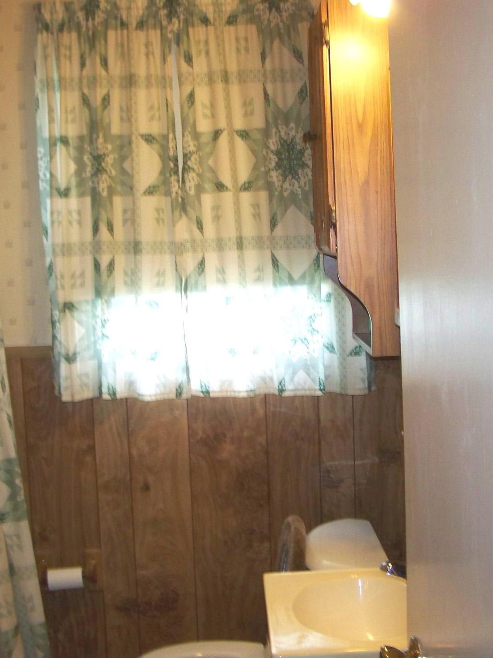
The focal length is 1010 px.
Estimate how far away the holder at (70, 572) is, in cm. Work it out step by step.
Endpoints: (39, 573), (102, 568)
Physical size ≈ 18.6 cm
Size in pixels = sqrt((102 - 39)^2 + (573 - 568)^2) = 63 px
Distance = focal length * physical size / size in pixels = 1010 * 18.6 / 63 = 298.2 cm
